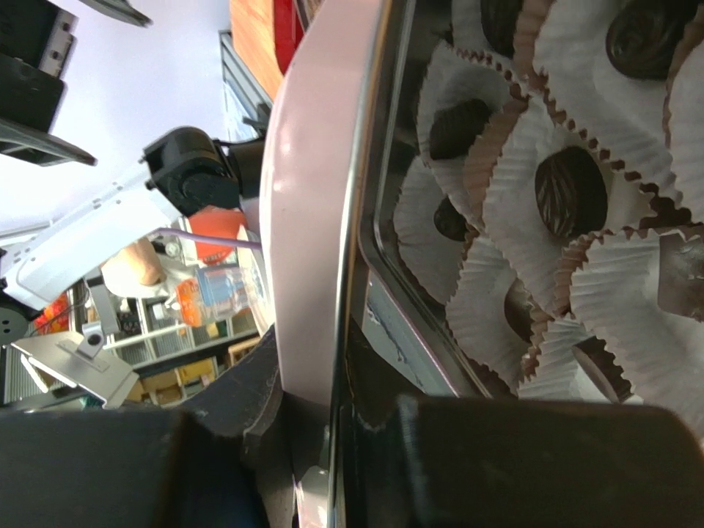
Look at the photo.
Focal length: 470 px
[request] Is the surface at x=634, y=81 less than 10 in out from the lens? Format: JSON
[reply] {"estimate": true}
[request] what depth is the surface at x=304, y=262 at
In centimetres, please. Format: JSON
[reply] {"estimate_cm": 7.7}
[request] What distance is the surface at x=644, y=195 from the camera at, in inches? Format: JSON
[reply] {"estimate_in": 6.5}
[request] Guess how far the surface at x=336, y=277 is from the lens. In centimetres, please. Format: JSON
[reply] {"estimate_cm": 7.8}
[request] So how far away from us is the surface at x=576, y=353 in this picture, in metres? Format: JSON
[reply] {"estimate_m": 0.202}
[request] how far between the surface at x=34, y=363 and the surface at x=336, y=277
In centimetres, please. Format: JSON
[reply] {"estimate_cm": 78.9}
